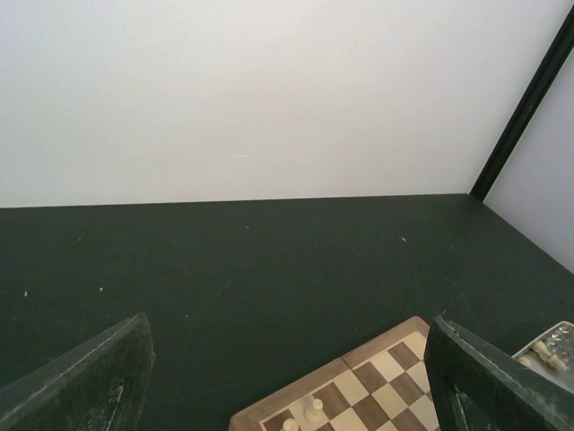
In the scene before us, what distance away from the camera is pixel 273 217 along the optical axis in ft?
2.165

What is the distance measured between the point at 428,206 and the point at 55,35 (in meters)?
0.742

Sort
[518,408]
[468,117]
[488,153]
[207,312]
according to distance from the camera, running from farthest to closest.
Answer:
[488,153] > [468,117] > [207,312] > [518,408]

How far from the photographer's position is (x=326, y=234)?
0.642m

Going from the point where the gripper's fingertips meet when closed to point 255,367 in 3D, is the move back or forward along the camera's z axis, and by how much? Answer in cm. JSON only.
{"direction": "forward", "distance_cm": 31.3}

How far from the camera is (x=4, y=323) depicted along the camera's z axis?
40.0 cm

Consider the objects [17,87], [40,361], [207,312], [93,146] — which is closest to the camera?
[40,361]

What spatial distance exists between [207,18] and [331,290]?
1.451 feet

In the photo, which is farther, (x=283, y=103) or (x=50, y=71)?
(x=283, y=103)

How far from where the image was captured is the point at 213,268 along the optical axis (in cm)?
52.5

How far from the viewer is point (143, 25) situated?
1.623 feet

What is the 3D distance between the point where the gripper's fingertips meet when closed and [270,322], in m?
0.383

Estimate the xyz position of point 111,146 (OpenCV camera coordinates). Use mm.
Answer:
(-295, -118, 583)

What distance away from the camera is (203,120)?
0.603 m

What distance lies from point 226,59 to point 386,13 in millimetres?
279

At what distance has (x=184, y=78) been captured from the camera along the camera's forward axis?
1.816ft

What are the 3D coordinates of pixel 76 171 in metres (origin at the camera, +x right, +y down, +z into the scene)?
(-0.359, -0.078, 0.591)

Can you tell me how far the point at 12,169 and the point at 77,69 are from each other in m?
0.201

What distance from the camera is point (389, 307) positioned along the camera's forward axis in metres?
0.523

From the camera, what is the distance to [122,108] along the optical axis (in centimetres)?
55.2

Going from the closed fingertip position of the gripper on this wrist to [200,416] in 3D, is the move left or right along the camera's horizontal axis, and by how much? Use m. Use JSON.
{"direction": "left", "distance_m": 0.090}

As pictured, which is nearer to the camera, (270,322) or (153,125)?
(270,322)

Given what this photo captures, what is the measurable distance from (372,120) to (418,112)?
105mm

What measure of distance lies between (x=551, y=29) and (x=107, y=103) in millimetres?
845

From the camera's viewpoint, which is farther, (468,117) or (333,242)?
(468,117)

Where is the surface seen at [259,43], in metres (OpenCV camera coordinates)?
(-0.046, -0.276, 0.555)

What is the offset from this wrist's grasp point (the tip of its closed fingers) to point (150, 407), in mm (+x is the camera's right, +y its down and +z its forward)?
(-141, 159, 258)
